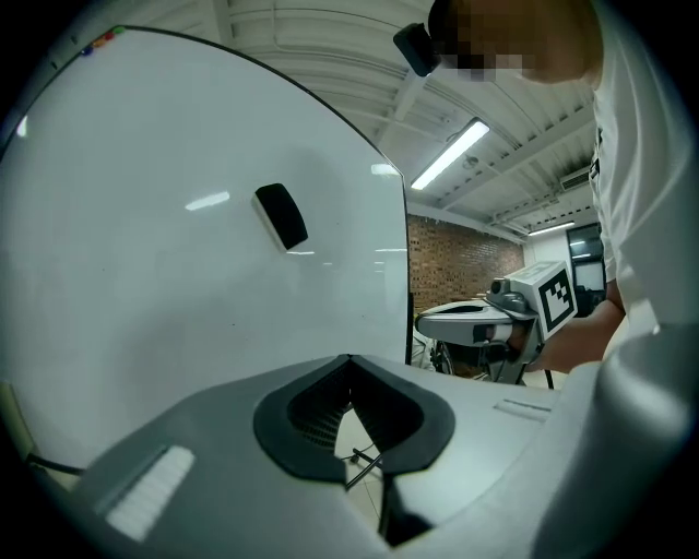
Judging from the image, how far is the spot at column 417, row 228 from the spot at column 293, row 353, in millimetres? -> 2492 millimeters.
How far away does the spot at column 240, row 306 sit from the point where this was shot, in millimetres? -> 237 millimeters.
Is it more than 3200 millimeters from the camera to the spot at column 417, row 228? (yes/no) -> No.
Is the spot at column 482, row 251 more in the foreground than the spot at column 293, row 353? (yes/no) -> No.
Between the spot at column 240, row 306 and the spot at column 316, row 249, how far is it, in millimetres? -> 188 millimeters.
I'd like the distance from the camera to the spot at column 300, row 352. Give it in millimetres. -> 311 millimeters.
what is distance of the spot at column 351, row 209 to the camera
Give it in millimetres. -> 440 millimeters.
